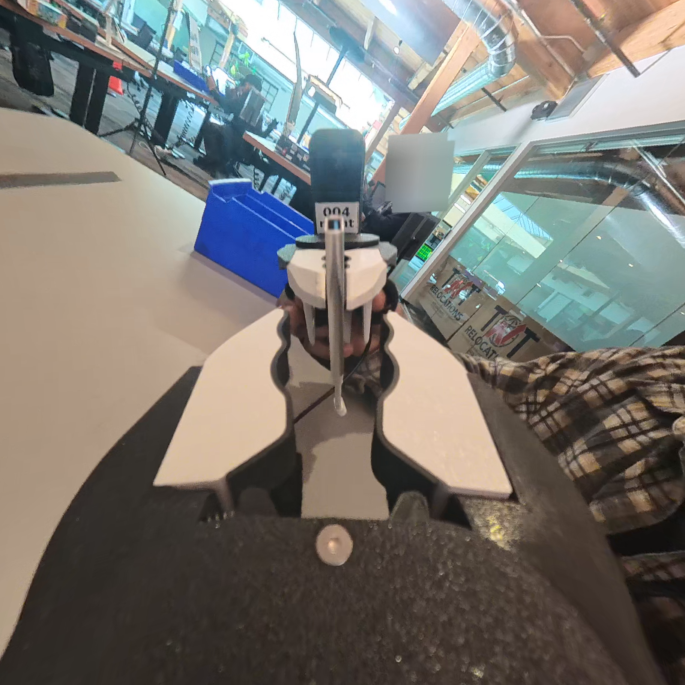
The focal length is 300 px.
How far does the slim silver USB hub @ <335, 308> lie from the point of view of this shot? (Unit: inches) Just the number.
5.6
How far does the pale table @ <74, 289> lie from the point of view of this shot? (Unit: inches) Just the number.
10.6
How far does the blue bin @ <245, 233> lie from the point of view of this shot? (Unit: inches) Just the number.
17.0
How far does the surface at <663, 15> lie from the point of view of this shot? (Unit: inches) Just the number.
99.3
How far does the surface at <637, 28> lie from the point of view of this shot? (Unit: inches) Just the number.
106.9
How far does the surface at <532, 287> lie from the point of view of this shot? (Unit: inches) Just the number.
108.0
